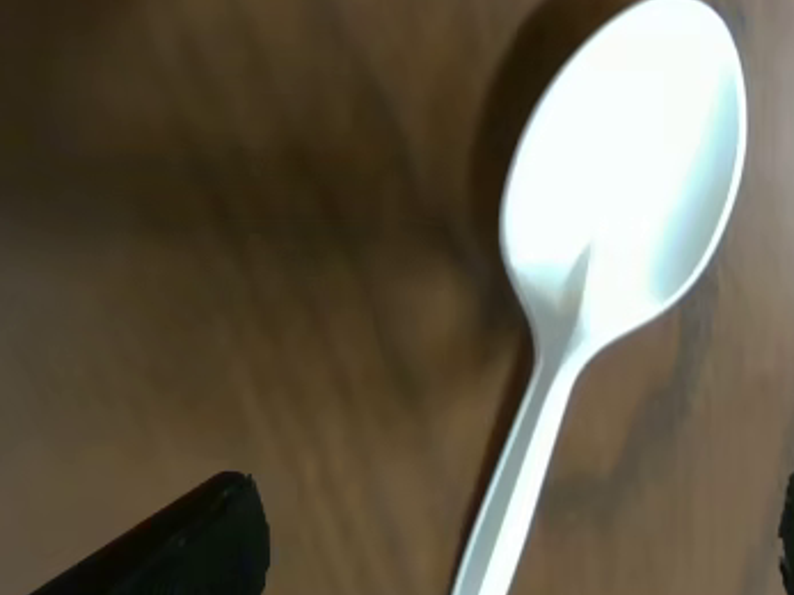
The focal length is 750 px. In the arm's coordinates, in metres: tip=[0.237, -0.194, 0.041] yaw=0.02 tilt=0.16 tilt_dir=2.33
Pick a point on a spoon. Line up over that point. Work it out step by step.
Spoon: at (632, 147)
Where the gripper would land: (538, 364)
Offset right in the picture ~ 0.015 m
Offset up in the picture ~ 0.041 m
Picture right, in the arm's axes = (cos(yaw), sin(yaw)) = (cos(0.02), sin(0.02)) = (1.000, 0.020)
Picture up, in the arm's axes = (-sin(yaw), cos(yaw)) = (-0.020, 1.000)
Move = offset right * picture right + offset up * picture up = 0.015 * (1.000, 0.020) + 0.041 * (-0.020, 1.000) = (0.014, 0.041) m
New position = tip + move = (0.237, -0.194) + (0.014, 0.041) = (0.251, -0.153) m
Length of the move = sqrt(0.014**2 + 0.041**2) = 0.043 m
Lined up before moving (within 0.02 m)? 0.043 >= 0.02, so no
